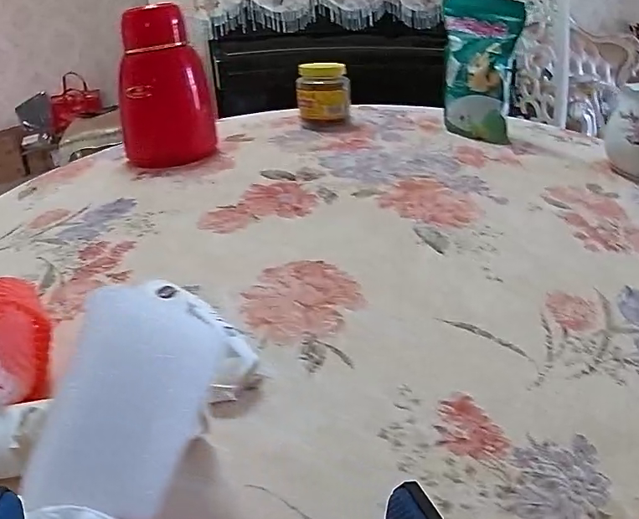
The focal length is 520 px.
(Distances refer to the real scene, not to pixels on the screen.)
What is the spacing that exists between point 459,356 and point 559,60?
2409 mm

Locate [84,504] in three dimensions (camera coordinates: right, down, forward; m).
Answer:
(-0.082, 0.086, 0.154)

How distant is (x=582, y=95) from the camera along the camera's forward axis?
233.3 centimetres

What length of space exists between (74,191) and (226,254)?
31.9cm

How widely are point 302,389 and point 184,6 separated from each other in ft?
8.88

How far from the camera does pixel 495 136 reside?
79.7 centimetres

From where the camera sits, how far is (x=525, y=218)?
1.742ft

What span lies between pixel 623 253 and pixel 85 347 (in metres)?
0.50

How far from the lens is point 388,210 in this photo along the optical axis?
53.3cm

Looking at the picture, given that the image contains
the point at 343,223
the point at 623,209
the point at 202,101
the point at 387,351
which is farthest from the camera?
the point at 202,101

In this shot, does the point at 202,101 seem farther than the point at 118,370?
Yes

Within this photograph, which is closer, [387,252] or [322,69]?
[387,252]

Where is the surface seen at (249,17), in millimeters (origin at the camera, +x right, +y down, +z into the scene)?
(-271, -1171, 2283)

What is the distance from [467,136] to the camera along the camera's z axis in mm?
820

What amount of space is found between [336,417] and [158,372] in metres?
0.12

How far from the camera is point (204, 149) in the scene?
718 mm

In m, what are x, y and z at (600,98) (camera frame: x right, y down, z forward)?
(1.554, -0.924, 2.420)

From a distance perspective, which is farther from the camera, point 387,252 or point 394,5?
point 394,5

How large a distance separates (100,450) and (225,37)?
96.05 inches

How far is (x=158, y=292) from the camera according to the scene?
28.7 centimetres

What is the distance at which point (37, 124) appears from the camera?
11.499ft

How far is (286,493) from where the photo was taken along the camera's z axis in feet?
0.73

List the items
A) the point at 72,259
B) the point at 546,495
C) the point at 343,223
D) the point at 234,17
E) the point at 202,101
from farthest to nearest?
the point at 234,17 → the point at 202,101 → the point at 343,223 → the point at 72,259 → the point at 546,495
